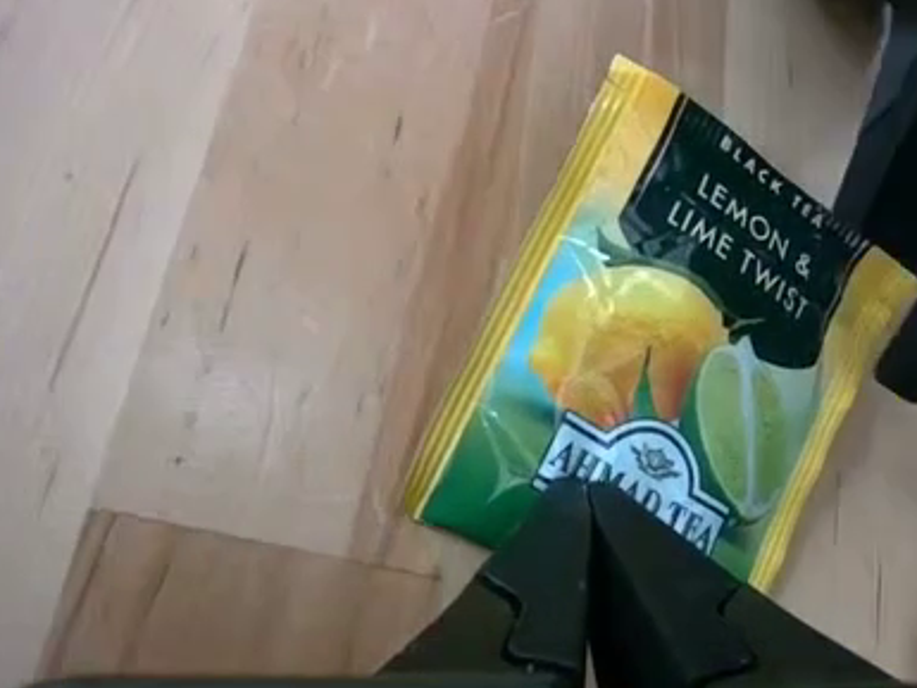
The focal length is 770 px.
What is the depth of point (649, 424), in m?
0.113
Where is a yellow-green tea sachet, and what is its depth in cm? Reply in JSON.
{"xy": [696, 308], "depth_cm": 11.8}
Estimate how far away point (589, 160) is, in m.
0.118
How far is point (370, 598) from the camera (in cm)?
9.9
